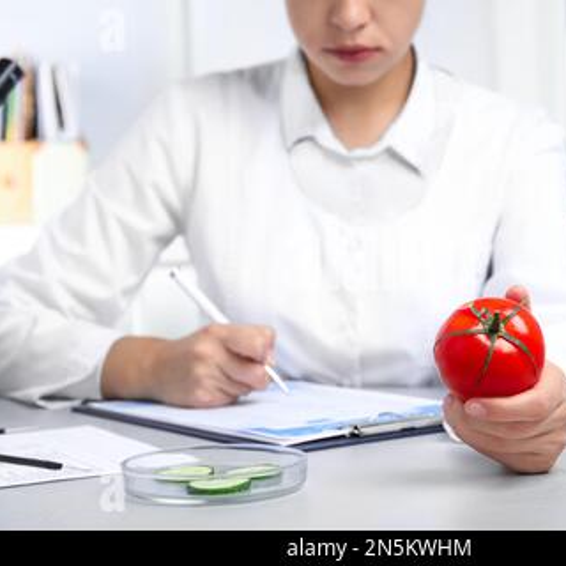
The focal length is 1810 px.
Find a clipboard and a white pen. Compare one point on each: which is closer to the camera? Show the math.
Clipboard: pixel (331, 435), depth ≈ 122.7 cm
White pen: pixel (216, 317), depth ≈ 144.8 cm
Depths: 122.7 < 144.8
Closer: clipboard
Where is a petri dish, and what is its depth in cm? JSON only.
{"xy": [214, 474], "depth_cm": 108.4}
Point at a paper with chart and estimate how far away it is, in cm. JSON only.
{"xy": [289, 414], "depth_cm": 132.0}
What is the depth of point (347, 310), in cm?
163.6
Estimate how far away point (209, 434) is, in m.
1.271
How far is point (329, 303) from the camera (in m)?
1.639
